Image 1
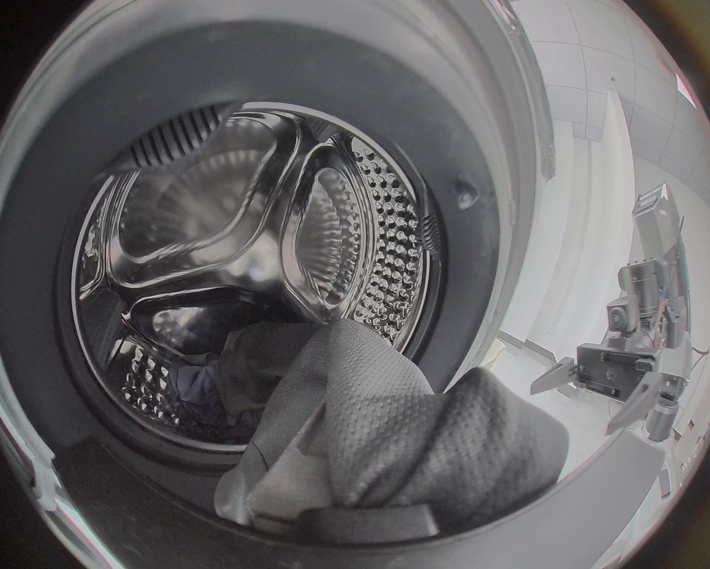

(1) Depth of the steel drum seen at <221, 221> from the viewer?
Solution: 9.3 in
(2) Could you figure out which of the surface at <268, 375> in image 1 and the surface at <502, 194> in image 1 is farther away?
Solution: the surface at <268, 375> in image 1
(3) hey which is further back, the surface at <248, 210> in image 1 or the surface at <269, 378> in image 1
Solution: the surface at <248, 210> in image 1
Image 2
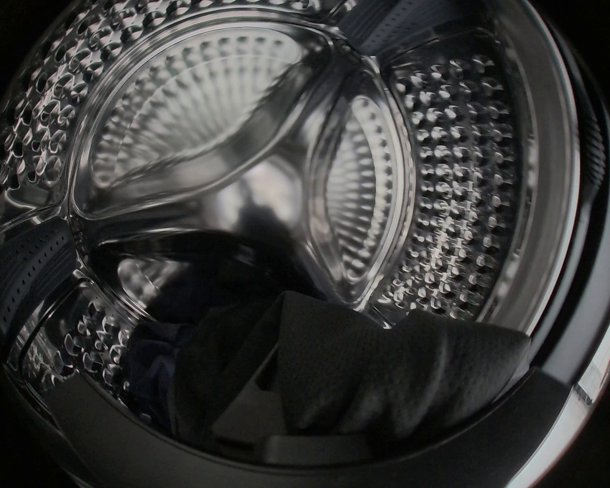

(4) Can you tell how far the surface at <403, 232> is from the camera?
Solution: 10.0 in
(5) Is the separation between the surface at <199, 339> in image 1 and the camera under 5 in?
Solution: nope
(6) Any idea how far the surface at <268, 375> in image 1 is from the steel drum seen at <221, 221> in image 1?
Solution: 8.7 in
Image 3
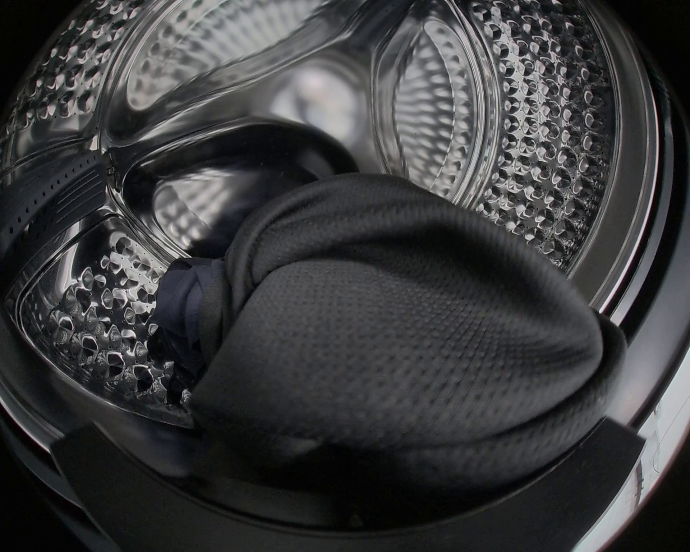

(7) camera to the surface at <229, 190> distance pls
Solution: 6.4 in
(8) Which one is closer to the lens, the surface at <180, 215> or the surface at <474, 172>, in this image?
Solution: the surface at <180, 215>
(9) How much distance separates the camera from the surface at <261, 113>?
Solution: 4.8 in
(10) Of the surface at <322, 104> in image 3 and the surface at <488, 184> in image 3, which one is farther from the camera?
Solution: the surface at <488, 184> in image 3
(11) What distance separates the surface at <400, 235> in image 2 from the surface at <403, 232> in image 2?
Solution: 0.3 in
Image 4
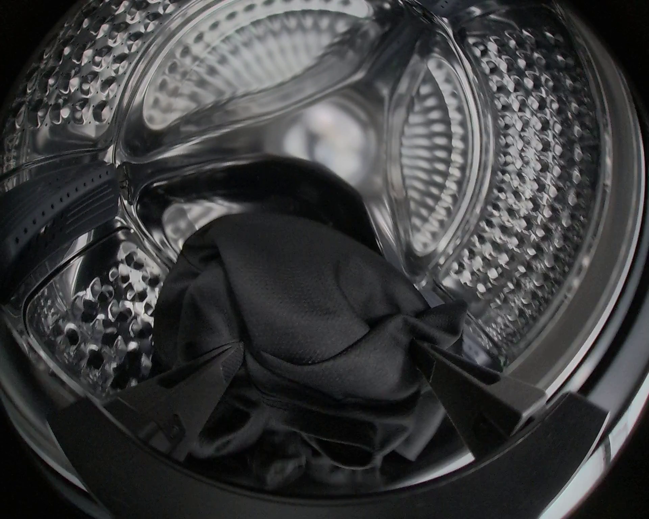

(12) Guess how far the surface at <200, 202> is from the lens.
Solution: 6.2 in
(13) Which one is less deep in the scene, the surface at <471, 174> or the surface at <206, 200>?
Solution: the surface at <206, 200>
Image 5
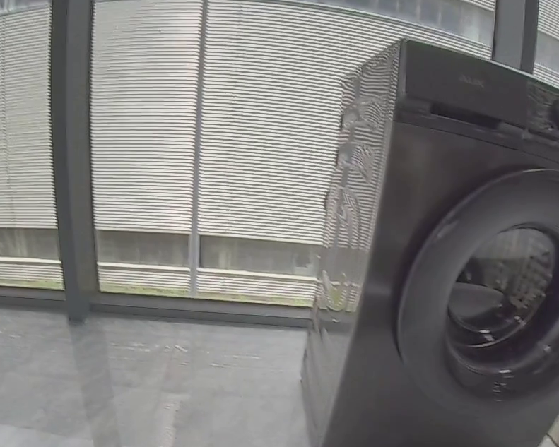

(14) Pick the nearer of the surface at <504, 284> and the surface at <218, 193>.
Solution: the surface at <504, 284>
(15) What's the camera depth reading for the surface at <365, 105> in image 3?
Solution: 5.3 in
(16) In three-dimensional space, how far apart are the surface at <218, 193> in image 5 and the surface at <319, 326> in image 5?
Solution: 25.2 in
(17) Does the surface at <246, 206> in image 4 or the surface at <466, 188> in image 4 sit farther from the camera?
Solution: the surface at <466, 188> in image 4
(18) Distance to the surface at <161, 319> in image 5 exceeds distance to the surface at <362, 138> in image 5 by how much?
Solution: 23.8 in
